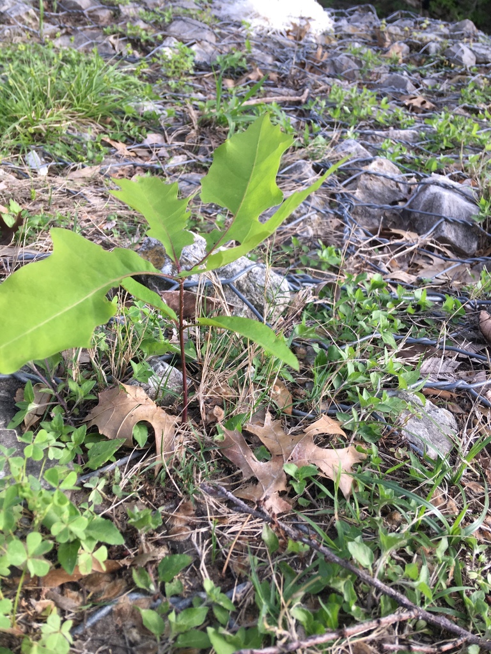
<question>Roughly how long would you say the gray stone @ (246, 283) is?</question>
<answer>Roughly 16.1 cm.</answer>
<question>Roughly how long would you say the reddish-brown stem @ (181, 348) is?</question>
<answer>It measures roughly 9.9 cm.</answer>
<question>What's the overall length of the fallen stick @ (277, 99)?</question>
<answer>I'd say 12.5 cm.</answer>
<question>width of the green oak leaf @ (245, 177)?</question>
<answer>Just about 4.8 cm.</answer>
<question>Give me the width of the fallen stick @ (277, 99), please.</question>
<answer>Just about 1.1 cm.</answer>
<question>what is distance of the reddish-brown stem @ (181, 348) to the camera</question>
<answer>38.2 cm.</answer>
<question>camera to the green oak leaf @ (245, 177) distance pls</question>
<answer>I'd estimate 34.4 cm.</answer>
